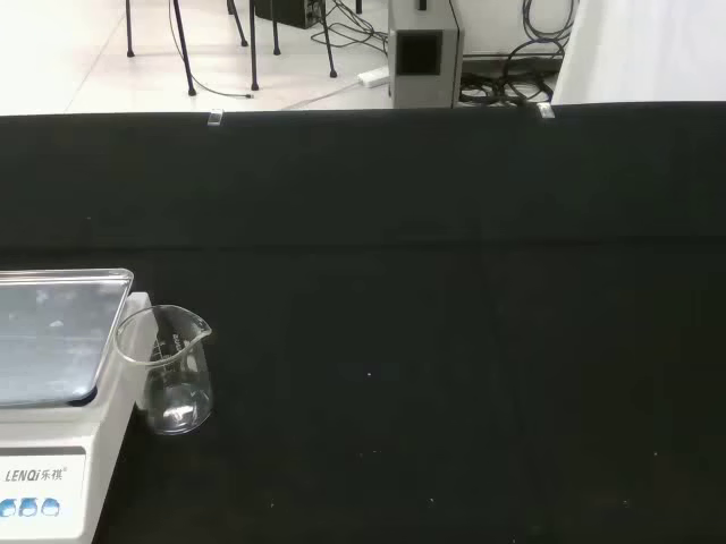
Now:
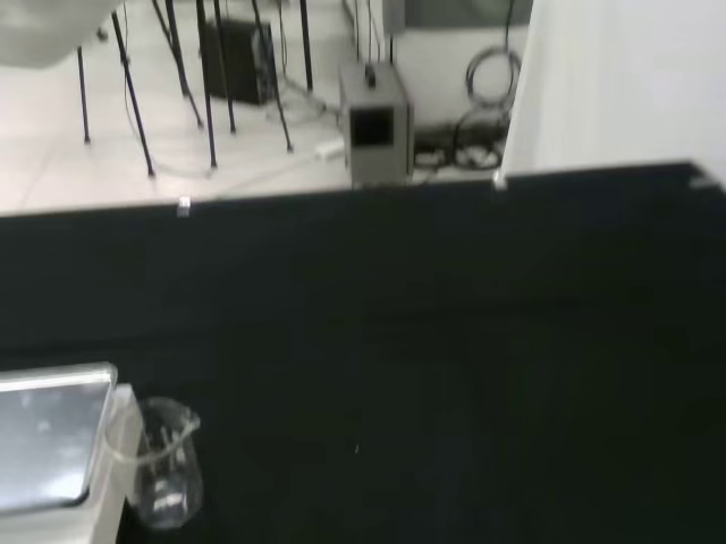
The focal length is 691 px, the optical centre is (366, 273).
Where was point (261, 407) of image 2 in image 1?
[277, 323]
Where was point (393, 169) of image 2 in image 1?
[437, 100]
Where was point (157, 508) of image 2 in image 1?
[166, 414]
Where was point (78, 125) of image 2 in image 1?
[122, 38]
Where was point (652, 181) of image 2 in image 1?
[710, 120]
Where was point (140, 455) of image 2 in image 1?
[151, 359]
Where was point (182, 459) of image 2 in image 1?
[192, 368]
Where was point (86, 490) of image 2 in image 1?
[94, 388]
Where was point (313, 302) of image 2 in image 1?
[339, 223]
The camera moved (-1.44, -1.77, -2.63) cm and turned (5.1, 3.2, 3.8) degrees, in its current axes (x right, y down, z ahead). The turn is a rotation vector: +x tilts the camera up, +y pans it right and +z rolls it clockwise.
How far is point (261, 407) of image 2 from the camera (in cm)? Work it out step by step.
Match in image 1: (277, 323)
Lens distortion: small
Without the rotation = (277, 323) rotated by (-5.1, -3.2, -3.8) degrees = (242, 393)
Disparity in x = 242 − 261 = -19 px
Pixels from centre = 242 − 366 = -124 px
Depth = (focal length × move right − pixels from centre × move ahead) / disparity = (691 × (-1.44) − (-124) × (-2.63)) / (-19) = (-995.04 − 326.12) / (-19) = -1321.16 / (-19) = 69.5 cm
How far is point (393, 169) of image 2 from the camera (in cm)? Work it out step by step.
Match in image 1: (437, 100)
Lens distortion: small
Without the rotation = (437, 100) rotated by (-5.1, -3.2, -3.8) degrees = (388, 162)
Disparity in y = 162 − 169 = -7 px, too small to triangulate
Depth ≈ 225.1 cm
